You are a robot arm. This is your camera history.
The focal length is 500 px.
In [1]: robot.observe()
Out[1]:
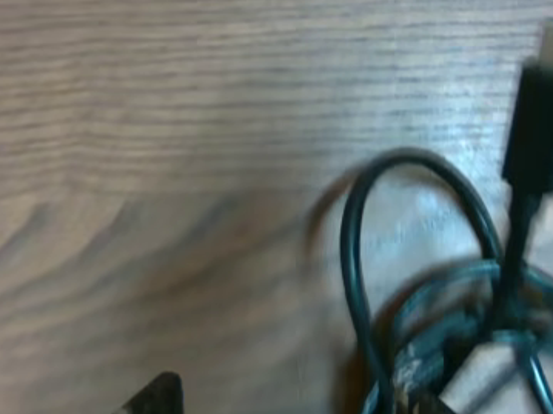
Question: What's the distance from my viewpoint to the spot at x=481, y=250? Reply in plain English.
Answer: Around 153 mm.

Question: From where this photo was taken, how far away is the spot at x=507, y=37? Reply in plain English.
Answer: 155 mm or so.

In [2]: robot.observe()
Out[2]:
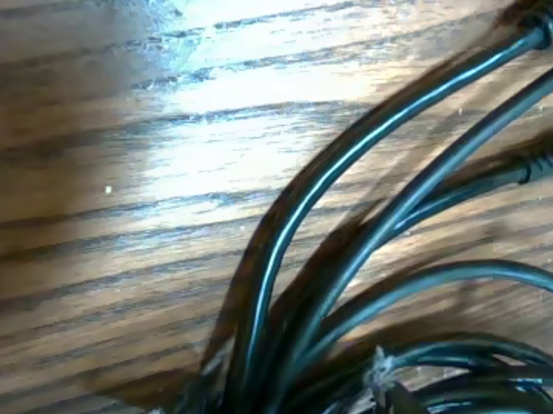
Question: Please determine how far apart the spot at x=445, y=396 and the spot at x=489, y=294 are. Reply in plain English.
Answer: About 27 mm apart.

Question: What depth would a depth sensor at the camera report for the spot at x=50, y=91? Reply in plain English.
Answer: About 73 mm.

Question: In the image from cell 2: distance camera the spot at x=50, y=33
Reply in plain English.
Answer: 71 mm from the camera.

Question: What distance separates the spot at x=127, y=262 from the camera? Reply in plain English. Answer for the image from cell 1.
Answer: About 164 mm from the camera.

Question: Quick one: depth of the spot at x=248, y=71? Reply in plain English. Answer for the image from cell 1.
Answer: I'd estimate 163 mm.

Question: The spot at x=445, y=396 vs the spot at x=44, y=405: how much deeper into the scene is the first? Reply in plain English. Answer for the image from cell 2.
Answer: 30 mm, approximately.

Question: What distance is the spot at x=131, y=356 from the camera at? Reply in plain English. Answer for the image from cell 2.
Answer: 89 mm.

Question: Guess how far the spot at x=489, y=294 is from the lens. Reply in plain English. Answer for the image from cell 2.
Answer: Close to 122 mm.

